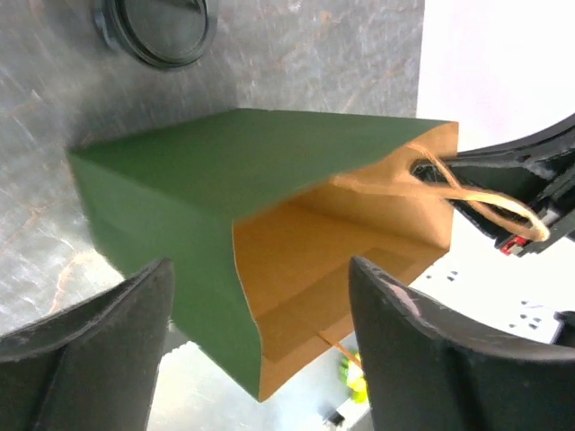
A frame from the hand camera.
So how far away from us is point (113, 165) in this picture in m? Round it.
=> About 0.29 meters.
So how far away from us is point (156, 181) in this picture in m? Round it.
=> About 0.25 meters.
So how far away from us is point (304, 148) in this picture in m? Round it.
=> About 0.28 meters.
